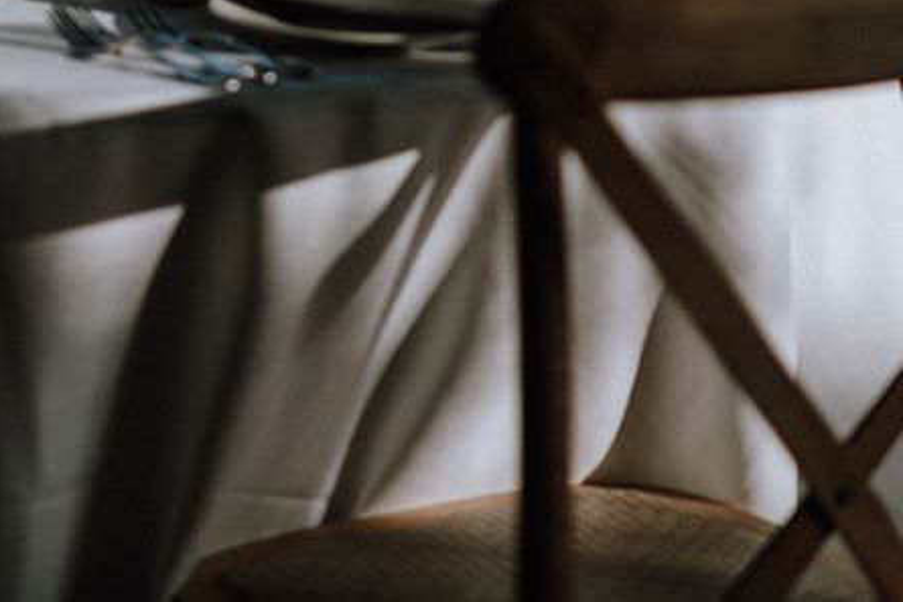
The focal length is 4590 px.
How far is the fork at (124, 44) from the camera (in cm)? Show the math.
Edges: (50, 23), (244, 82)
Real size ≈ 12.4 cm
Apparent size = √((244 − 50)² + (82 − 23)²) = 203 px
Distance = focal length × real size / apparent size = 4590 × 12.4 / 203 = 280.4 cm
